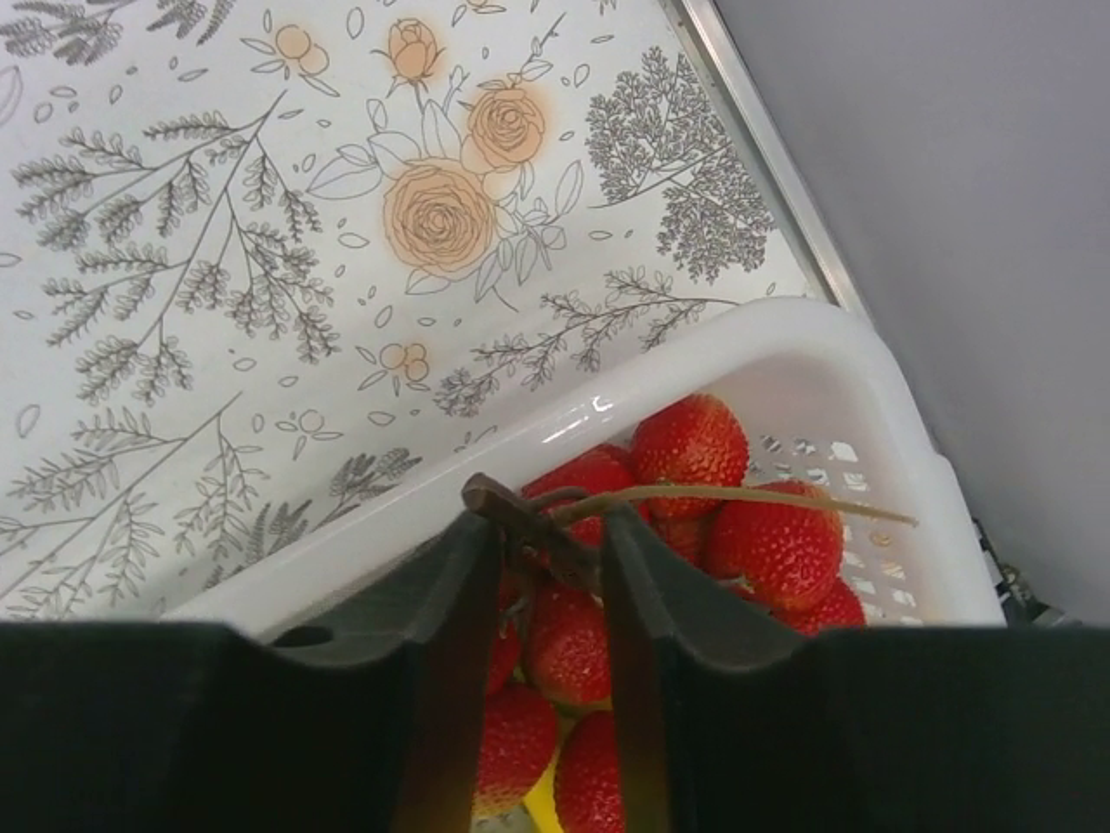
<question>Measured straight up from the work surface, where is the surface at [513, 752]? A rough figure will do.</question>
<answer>It's 0.09 m up.</answer>
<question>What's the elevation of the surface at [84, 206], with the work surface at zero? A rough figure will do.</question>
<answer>It's 0.00 m up.</answer>
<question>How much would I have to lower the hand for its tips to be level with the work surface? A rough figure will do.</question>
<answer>I'd estimate 0.11 m.</answer>
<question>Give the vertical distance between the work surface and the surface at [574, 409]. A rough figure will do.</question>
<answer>Its height is 0.10 m.</answer>
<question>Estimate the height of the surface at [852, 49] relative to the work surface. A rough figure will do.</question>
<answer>It's 0.02 m up.</answer>
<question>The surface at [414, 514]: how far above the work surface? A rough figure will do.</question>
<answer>It's 0.10 m up.</answer>
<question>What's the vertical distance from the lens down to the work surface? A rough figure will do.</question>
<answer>The camera is at 0.25 m.</answer>
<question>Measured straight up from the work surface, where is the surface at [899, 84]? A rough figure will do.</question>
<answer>It's 0.03 m up.</answer>
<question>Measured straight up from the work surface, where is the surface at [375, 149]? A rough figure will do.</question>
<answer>Its height is 0.00 m.</answer>
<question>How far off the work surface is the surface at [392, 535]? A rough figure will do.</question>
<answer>It's 0.10 m up.</answer>
